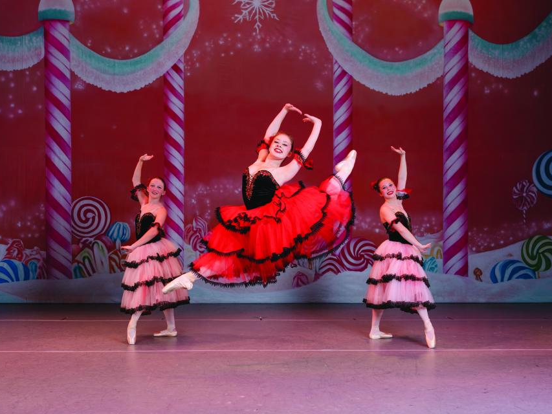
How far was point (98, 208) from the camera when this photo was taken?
696 cm

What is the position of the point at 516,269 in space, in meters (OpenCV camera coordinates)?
(2.80, 0.73, 7.06)

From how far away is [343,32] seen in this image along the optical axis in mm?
7001

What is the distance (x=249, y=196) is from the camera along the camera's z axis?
13.8 ft

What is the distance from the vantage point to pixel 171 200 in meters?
6.95

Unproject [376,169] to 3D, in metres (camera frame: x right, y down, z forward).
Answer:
(1.17, -0.44, 7.02)

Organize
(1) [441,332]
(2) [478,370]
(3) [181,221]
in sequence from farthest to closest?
(3) [181,221], (1) [441,332], (2) [478,370]

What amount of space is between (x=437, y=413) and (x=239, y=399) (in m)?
1.09

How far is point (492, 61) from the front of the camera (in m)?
7.05

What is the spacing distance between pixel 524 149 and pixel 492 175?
488mm

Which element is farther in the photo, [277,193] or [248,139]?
[248,139]

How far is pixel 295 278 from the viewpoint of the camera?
7.04 m

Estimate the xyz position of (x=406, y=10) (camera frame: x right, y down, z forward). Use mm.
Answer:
(1512, -2290, 7049)

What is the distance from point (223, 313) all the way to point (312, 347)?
185 cm

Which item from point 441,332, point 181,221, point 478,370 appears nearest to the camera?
point 478,370

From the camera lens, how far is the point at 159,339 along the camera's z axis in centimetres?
512

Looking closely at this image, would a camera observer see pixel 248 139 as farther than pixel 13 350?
Yes

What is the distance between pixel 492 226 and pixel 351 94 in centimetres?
224

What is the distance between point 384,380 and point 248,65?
4322 millimetres

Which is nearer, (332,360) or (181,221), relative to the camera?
(332,360)

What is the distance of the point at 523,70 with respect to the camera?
7072 millimetres

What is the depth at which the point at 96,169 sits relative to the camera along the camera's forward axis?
698 centimetres

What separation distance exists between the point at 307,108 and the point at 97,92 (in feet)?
7.94
